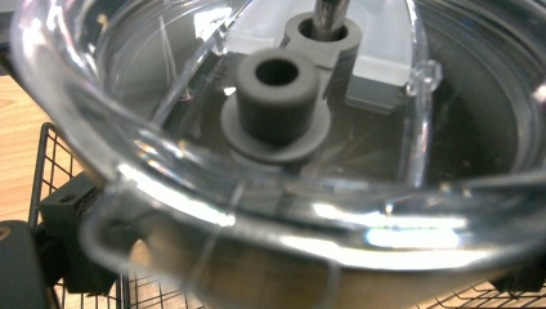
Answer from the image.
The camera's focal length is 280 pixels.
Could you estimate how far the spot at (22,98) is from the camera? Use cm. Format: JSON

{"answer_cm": 24.9}

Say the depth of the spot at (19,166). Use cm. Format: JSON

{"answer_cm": 21.0}

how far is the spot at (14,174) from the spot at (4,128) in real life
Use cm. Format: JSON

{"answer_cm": 5.3}

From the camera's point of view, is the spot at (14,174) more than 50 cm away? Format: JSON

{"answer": false}

